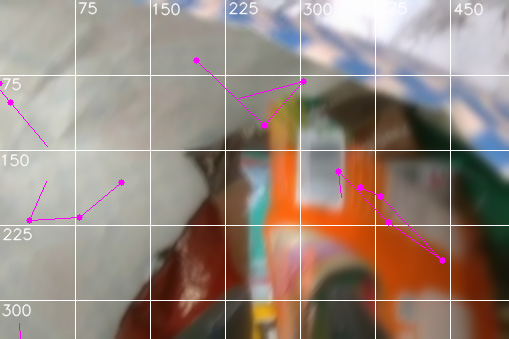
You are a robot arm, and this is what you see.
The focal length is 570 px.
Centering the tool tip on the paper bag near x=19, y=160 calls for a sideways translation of 150 mm to the left.
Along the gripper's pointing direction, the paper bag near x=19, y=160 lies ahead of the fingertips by 141 mm.
